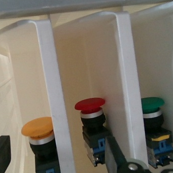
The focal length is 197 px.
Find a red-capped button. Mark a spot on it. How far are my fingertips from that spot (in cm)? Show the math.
Where the fingertips would meet: pixel (57, 150), depth ≈ 16.4 cm
Red-capped button: pixel (90, 106), depth ≈ 23.8 cm
Ahead = object depth - fingertip depth = 23.8 - 16.4 = 7.4 cm
Right of the fingertips ≈ 3.6 cm
Down from the fingertips ≈ -2.5 cm
Total distance = √(ahead² + right² + down²) = √(7.4² + 3.6² + (-2.5)²) = 8.6 cm
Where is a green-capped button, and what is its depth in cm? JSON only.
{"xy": [152, 104], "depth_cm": 23.4}
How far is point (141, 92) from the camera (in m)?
0.271
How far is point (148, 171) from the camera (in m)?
0.114
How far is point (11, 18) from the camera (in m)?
0.144
